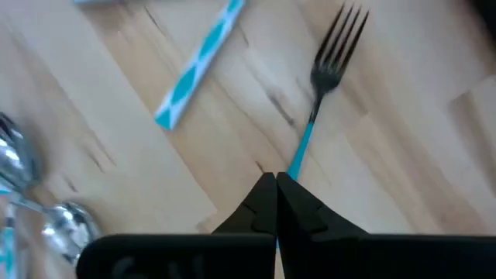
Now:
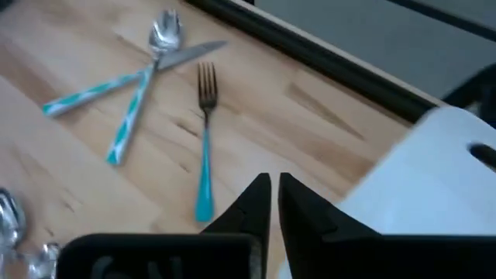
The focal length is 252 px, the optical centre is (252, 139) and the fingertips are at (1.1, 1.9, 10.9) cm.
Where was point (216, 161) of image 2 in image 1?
[307, 174]
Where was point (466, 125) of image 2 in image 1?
out of view
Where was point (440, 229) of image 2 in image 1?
out of view
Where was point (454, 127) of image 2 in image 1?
out of view
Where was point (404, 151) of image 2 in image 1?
out of view
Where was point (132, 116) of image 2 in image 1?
[205, 62]
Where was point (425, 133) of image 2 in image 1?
out of view
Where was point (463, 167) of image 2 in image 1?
out of view
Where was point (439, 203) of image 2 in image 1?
out of view
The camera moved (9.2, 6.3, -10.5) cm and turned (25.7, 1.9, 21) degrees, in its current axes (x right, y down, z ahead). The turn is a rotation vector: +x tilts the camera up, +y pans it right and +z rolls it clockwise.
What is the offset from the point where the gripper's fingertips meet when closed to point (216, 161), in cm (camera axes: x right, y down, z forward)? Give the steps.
Same point in image 1: (307, 174)
Lens distortion: small
With the camera's turn undone = (307, 174) rotated by (-25.7, -1.9, -21) degrees = (340, 276)
Shift in x = 340 - 216 = 124 px
Pixels from centre = 340 - 252 = 88 px
Depth = (focal length · move right - pixels from centre · move ahead) / shift = (252 · 9.2 - 88 · (-10.5)) / 124 = (2318.4 - (-924)) / 124 = 3242.4 / 124 = 26.1 cm
Right of the camera = (x - centre x) · depth / focal length = (216 - 252) · 26.1 / 252 = -3.7 cm
Down from the camera = (y - centre y) · depth / focal length = (161 - 139) · 26.1 / 252 = 2.3 cm
From the fingertips = (right, down, depth) - fingertips = (-3.7, 2.3, 26.1) - (1.1, 1.9, 10.9) = (-4.8, 0.4, 15.2) cm
Between the fingers? no
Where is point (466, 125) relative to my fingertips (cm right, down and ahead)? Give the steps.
Same point in image 1: out of view, so can't triangulate
Estimated depth ≈ 24.6 cm
Right of the camera ≈ 21.2 cm
Down from the camera ≈ -1.4 cm
From the fingertips = (right, down, depth) - fingertips = (21.2, -1.4, 24.6) - (1.1, 1.9, 10.9) = (20.1, -3.3, 13.7) cm
Between the fingers? no
